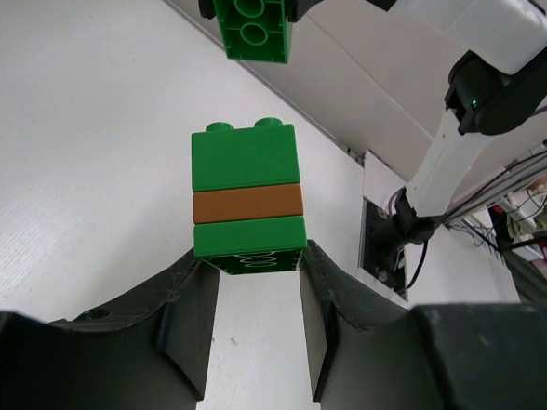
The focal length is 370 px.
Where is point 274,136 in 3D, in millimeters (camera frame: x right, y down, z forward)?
(0, -20, 108)

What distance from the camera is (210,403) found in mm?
369

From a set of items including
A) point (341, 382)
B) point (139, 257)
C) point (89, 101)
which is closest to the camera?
point (341, 382)

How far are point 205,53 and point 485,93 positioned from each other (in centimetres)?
52.5

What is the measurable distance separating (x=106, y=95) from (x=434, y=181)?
0.49 m

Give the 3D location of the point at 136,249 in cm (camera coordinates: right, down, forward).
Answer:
(-15.6, 5.1, 41.3)

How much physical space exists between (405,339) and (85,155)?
471 millimetres

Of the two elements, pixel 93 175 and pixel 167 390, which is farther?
pixel 93 175

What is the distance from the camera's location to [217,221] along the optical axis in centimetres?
10.3

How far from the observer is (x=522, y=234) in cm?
152.3

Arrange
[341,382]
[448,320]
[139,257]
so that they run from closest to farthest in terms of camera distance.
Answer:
1. [448,320]
2. [341,382]
3. [139,257]

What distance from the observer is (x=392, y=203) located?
0.85 metres

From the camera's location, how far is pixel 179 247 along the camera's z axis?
1.472 ft

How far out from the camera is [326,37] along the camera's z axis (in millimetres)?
791

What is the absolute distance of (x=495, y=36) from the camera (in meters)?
0.35

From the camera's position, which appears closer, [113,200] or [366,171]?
[113,200]

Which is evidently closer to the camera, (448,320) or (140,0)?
(448,320)

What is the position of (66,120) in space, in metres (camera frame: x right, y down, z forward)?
(-0.257, -0.105, 0.448)

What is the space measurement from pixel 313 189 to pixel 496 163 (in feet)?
1.70

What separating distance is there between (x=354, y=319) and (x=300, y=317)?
1.513 feet

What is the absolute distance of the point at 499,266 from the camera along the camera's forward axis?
1074mm

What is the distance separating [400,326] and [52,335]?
40 millimetres

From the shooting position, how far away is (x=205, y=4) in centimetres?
14.6
